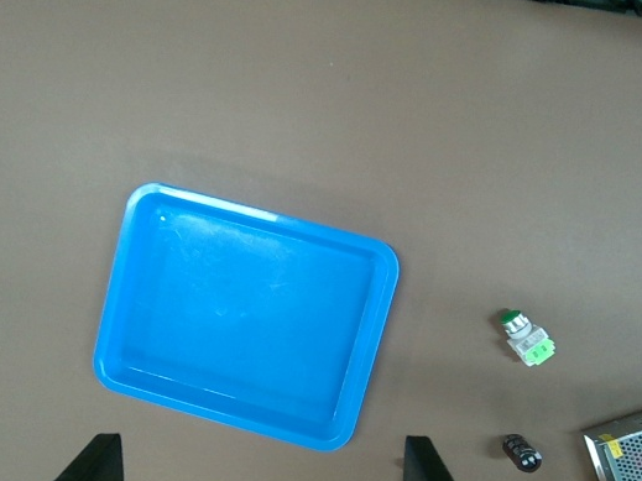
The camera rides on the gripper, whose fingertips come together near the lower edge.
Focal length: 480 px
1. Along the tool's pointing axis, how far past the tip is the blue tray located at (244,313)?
~43.8 cm
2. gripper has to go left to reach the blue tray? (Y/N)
Y
